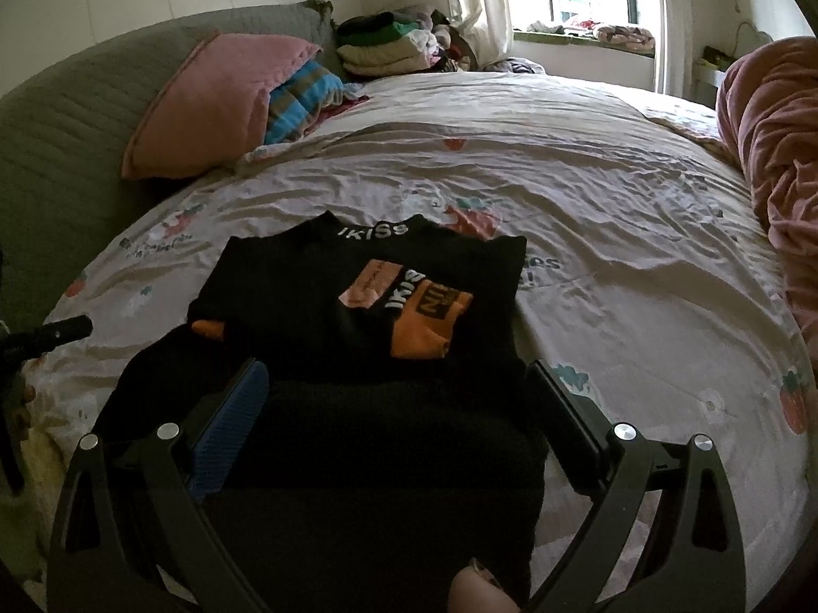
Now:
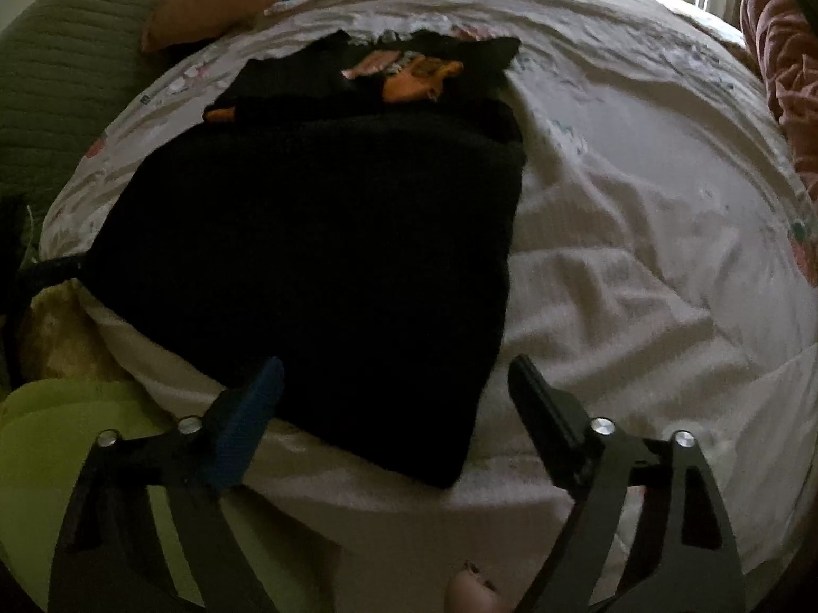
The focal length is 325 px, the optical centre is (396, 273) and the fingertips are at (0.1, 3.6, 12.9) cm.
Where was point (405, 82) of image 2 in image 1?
[413, 327]
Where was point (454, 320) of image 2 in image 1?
out of view
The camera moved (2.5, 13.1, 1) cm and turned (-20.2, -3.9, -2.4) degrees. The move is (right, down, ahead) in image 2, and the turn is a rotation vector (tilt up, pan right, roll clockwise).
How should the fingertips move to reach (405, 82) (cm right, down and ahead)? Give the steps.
In image 1: (413, 327)
Lens distortion: too large to triangulate
Depth by eye: about 26.8 cm
Right of the camera: about 0.8 cm
Down from the camera: about -18.1 cm
From the fingertips = (right, down, depth) - fingertips = (0.8, -18.1, 26.8) - (0.1, 3.6, 12.9) = (0.7, -21.7, 13.9) cm
Is that point where the fingertips would close? no
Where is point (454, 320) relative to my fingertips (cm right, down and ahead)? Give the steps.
In image 1: out of view, so can't triangulate
Depth by eye: about 14.3 cm
Right of the camera = (x - centre x) * depth / focal length = (454 - 396) * 14.3 / 325 = 2.6 cm
Down from the camera = (y - centre y) * depth / focal length = (320 - 273) * 14.3 / 325 = 2.1 cm
From the fingertips = (right, down, depth) - fingertips = (2.6, 2.1, 14.3) - (0.1, 3.6, 12.9) = (2.5, -1.5, 1.4) cm
Is that point where the fingertips would close? no
